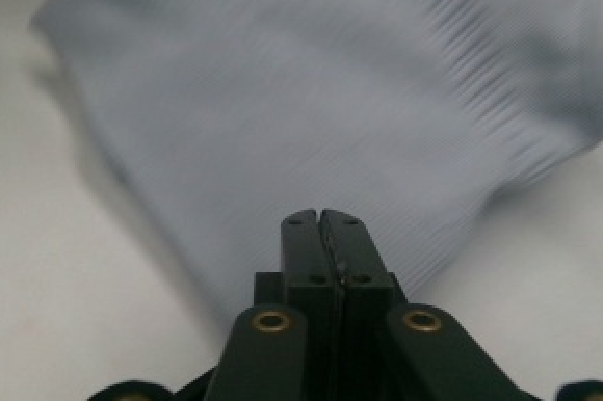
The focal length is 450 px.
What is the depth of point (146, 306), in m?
0.131
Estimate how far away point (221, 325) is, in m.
0.123
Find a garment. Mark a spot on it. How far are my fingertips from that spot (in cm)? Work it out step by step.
Where the fingertips would meet: pixel (315, 244), depth: about 11.2 cm
Garment: pixel (379, 94), depth: about 16.5 cm
Ahead = object depth - fingertip depth = 16.5 - 11.2 = 5.3 cm
Right of the fingertips: about 2.7 cm
Down from the fingertips: about -5.2 cm
Distance = sqrt(ahead^2 + right^2 + down^2) = sqrt(5.3^2 + 2.7^2 + (-5.2)^2) = 7.9 cm
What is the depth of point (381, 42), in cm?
16.7
